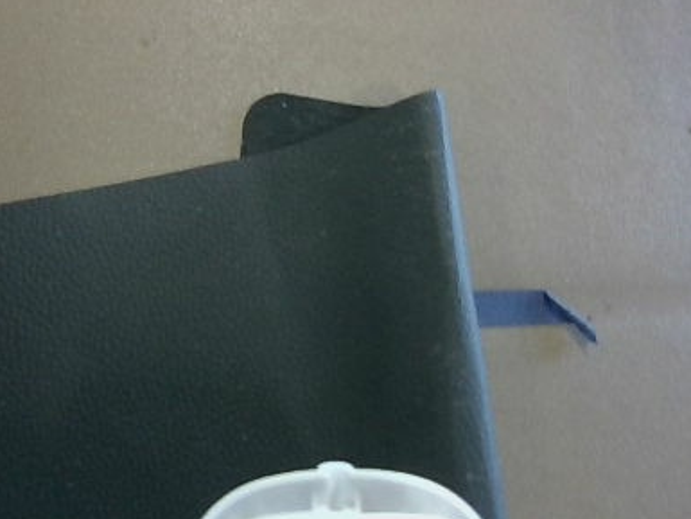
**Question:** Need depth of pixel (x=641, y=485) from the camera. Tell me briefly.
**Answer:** Measured from the camera, pixel (x=641, y=485) is 22.2 cm away.

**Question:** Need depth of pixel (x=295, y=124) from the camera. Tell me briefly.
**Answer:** Measured from the camera, pixel (x=295, y=124) is 22.4 cm away.

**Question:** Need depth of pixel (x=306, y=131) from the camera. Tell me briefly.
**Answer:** Measured from the camera, pixel (x=306, y=131) is 22.5 cm away.

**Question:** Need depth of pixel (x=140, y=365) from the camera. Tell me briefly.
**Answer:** Measured from the camera, pixel (x=140, y=365) is 18.9 cm away.

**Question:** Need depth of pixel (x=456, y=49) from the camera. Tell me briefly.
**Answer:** Measured from the camera, pixel (x=456, y=49) is 24.9 cm away.

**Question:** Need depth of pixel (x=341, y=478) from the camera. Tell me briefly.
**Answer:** Measured from the camera, pixel (x=341, y=478) is 15.0 cm away.

